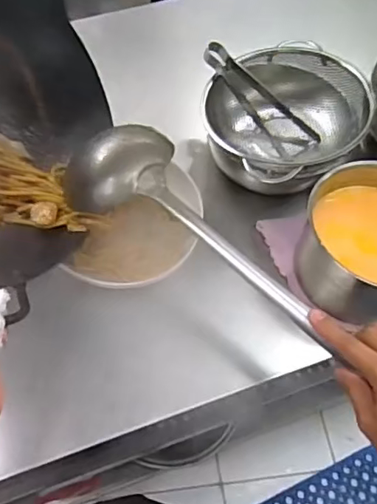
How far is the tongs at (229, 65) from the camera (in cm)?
74.9
